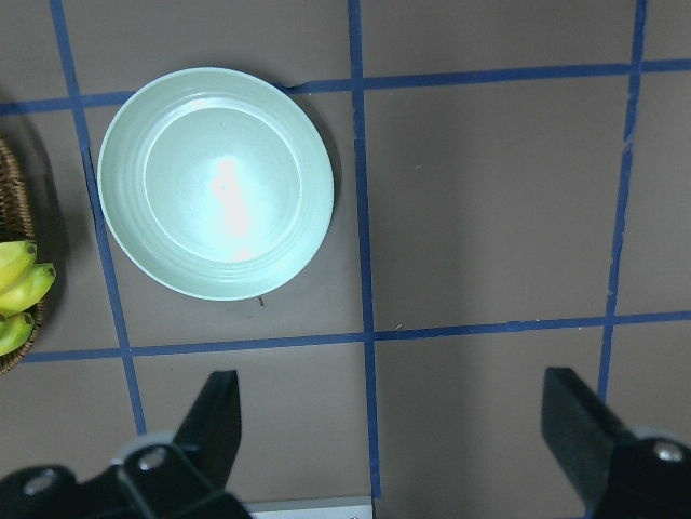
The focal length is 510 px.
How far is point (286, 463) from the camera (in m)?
0.54
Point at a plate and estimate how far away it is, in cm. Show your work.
Pixel: (217, 177)
Opposite edges: (98, 184), (333, 184)
Apparent size = 333 - 98 = 235 px
Real size ≈ 19.6 cm
Distance = focal length * real size / apparent size = 510 * 19.6 / 235 = 42.5 cm
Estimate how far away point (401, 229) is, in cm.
46.6
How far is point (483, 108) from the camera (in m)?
0.44
